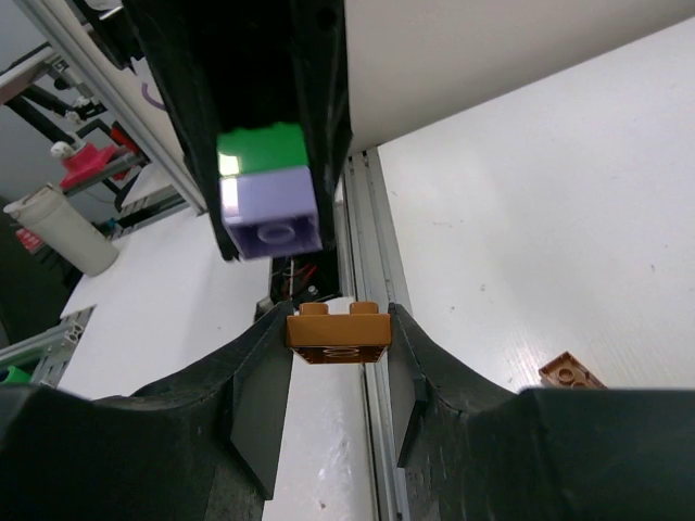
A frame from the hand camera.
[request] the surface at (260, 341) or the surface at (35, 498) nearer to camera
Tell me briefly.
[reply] The surface at (35, 498), by the look of it.
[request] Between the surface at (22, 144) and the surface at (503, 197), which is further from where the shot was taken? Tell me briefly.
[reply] Looks like the surface at (22, 144).
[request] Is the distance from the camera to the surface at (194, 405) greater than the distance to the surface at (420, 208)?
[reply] No
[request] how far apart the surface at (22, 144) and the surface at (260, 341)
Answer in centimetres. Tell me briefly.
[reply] About 265.7 cm, straight-line.
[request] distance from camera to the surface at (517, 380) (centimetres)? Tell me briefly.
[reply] 38.5 cm from the camera.
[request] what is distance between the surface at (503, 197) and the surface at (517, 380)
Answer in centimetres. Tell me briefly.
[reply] Around 25.8 cm, point to point.
